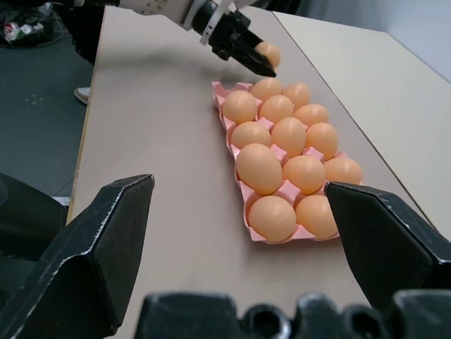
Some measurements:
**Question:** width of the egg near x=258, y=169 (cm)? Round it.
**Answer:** 5

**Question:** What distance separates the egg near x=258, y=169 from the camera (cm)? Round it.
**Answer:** 25

